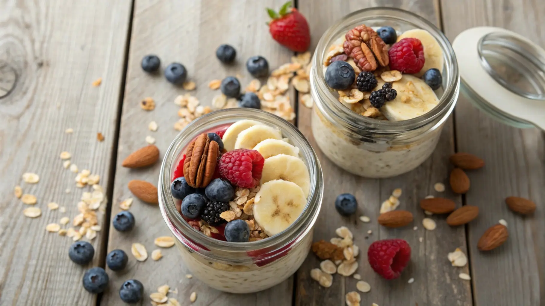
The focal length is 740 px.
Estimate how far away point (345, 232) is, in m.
0.504
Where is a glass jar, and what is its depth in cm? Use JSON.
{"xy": [242, 255], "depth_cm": 41.0}
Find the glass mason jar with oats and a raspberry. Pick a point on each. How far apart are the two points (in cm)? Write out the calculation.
Glass mason jar with oats: at (245, 199), depth ≈ 42.0 cm
Raspberry: at (242, 167), depth ≈ 40.7 cm
Gap across the image ≈ 1.8 cm
Depth gap = 42.0 − 40.7 = 1.3 cm
Total distance = √(gap across the image² + depth gap²) = √(1.8² + 1.3²) = 2.2 cm
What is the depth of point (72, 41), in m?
0.557
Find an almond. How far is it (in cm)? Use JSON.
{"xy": [438, 205], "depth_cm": 50.5}
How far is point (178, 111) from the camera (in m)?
0.539
